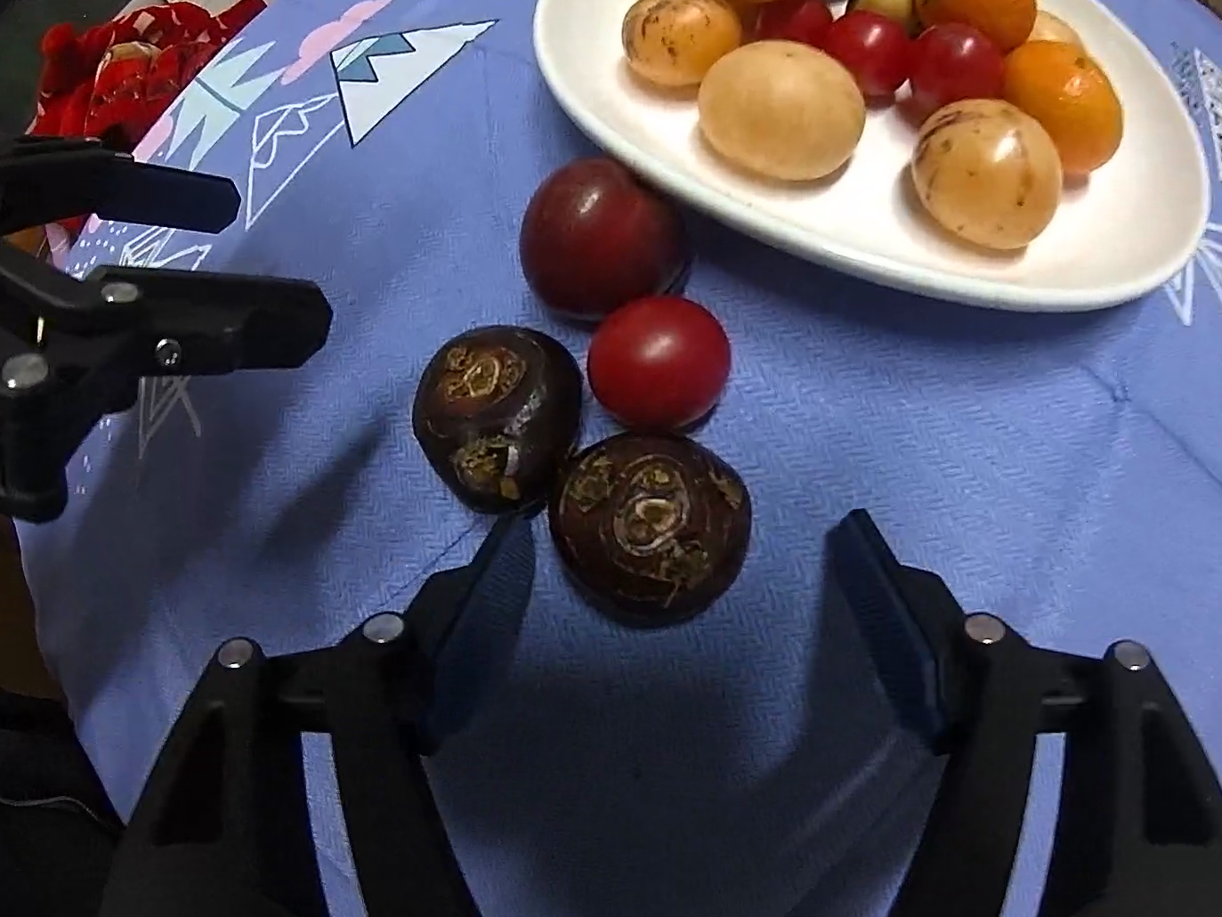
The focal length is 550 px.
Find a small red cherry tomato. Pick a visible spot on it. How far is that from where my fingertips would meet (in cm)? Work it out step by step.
Where the fingertips would meet: at (686, 533), depth ≈ 12.9 cm
Small red cherry tomato: at (658, 356), depth ≈ 11.4 cm
Ahead = object depth - fingertip depth = 11.4 - 12.9 = -1.5 cm
Right of the fingertips ≈ -0.6 cm
Down from the fingertips ≈ -4.2 cm
Total distance = √(ahead² + right² + down²) = √((-1.5)² + (-0.6)² + (-4.2)²) = 4.5 cm
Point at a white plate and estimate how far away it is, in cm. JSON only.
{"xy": [1123, 231], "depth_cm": 12.7}
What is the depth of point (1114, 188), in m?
0.141
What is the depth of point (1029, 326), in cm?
13.6
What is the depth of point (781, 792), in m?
0.100
